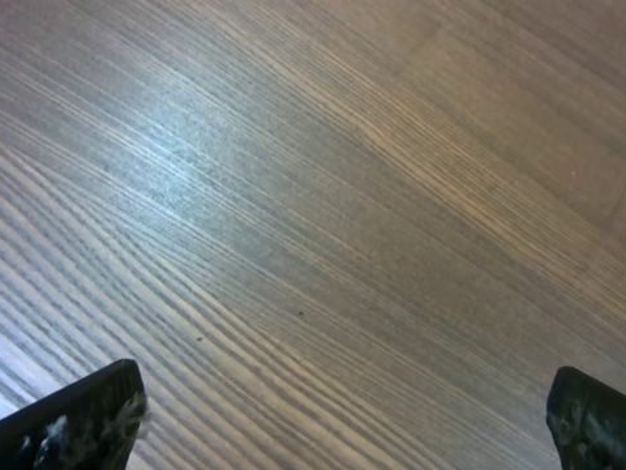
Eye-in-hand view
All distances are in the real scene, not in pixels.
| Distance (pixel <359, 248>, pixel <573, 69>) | 196 mm |
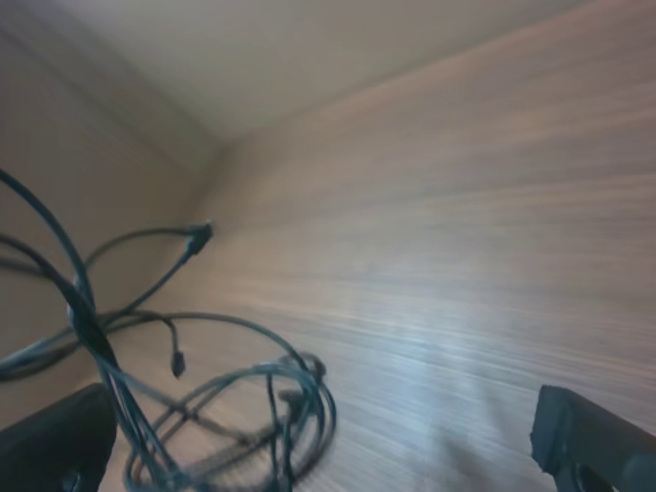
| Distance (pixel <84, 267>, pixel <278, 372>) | 599 mm |
